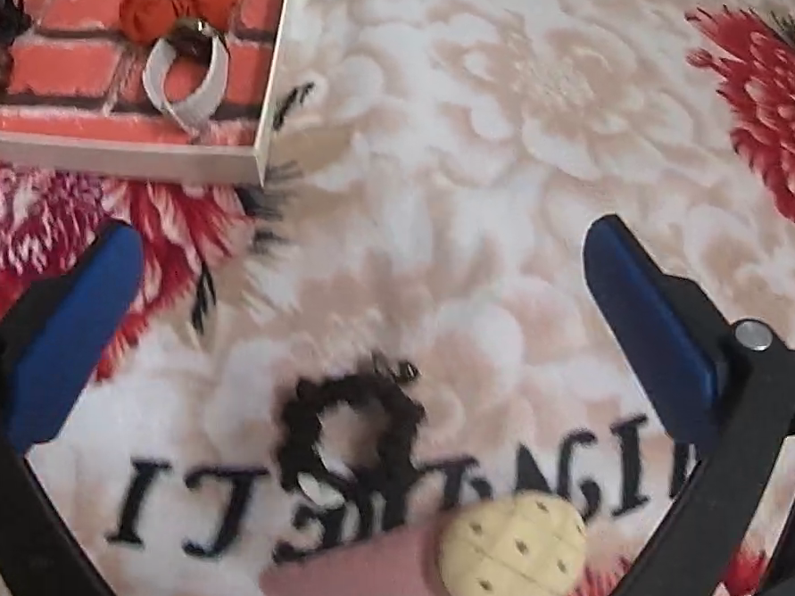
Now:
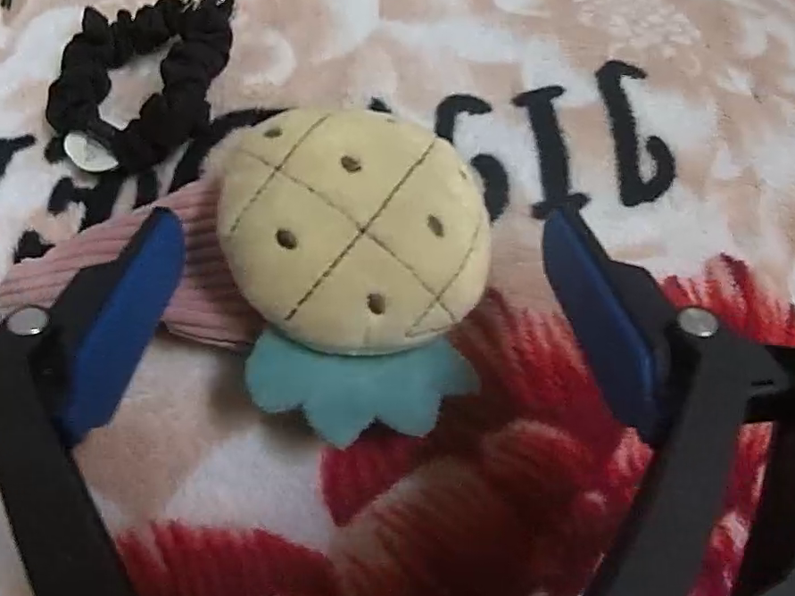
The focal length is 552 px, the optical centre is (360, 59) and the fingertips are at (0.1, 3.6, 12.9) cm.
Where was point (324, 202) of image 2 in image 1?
[506, 567]
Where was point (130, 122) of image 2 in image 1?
[347, 465]
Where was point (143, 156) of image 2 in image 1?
[360, 491]
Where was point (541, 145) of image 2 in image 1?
[625, 466]
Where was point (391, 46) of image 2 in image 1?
[532, 394]
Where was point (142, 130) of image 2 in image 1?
[359, 476]
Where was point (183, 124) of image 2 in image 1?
[389, 471]
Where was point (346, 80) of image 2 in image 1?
[500, 430]
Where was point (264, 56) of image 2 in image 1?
[442, 412]
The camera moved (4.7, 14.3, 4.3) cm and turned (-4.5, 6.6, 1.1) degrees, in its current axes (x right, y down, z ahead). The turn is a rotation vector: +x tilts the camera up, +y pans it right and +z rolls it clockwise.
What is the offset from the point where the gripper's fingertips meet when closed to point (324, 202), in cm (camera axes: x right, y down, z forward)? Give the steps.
Match in image 1: (506, 567)
Lens distortion: too large to triangulate
Estimated depth ≈ 10.4 cm
Right of the camera = (x - centre x) × depth / focal length = (324 - 360) × 10.4 / 552 = -0.7 cm
Down from the camera = (y - centre y) × depth / focal length = (202 - 59) × 10.4 / 552 = 2.7 cm
From the fingertips = (right, down, depth) - fingertips = (-0.7, 2.7, 10.4) - (0.1, 3.6, 12.9) = (-0.8, -0.9, -2.5) cm
Between the fingers? maybe
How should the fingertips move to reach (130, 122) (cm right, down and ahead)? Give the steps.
Match in image 1: (347, 465)
Lens distortion: too large to triangulate
Estimated depth ≈ 15.2 cm
Right of the camera ≈ -6.8 cm
Down from the camera ≈ 1.9 cm
From the fingertips = (right, down, depth) - fingertips = (-6.8, 1.9, 15.2) - (0.1, 3.6, 12.9) = (-6.9, -1.7, 2.3) cm
Between the fingers? no
